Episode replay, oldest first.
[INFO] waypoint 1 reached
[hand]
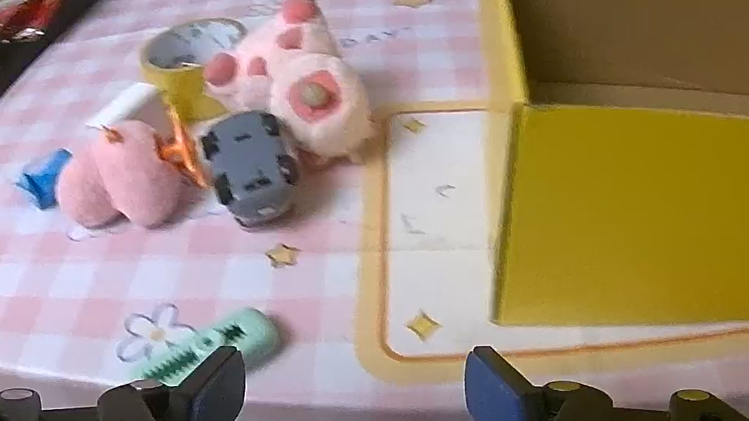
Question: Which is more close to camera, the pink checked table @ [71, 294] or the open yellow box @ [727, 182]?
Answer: The open yellow box.

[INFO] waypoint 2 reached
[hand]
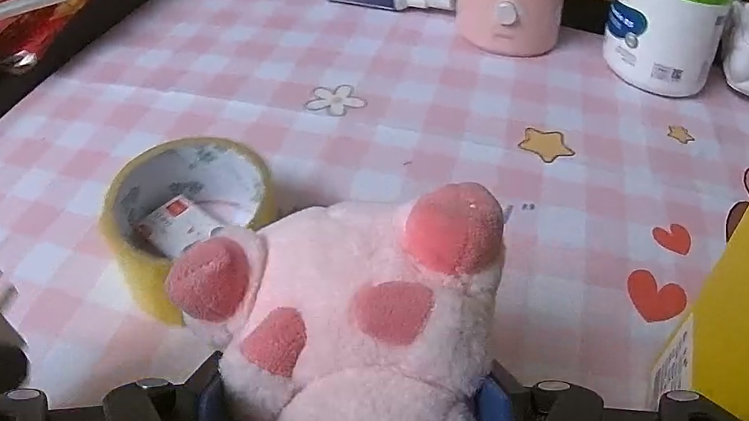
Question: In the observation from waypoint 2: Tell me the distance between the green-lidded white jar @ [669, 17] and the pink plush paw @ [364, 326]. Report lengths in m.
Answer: About 0.373 metres.

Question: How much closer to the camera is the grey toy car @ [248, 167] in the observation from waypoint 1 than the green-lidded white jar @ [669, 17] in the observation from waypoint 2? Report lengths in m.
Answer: 0.054 metres.

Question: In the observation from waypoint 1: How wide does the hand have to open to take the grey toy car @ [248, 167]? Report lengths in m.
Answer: About 0.051 metres.

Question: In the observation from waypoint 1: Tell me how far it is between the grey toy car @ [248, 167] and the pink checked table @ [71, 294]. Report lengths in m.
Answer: About 0.125 metres.

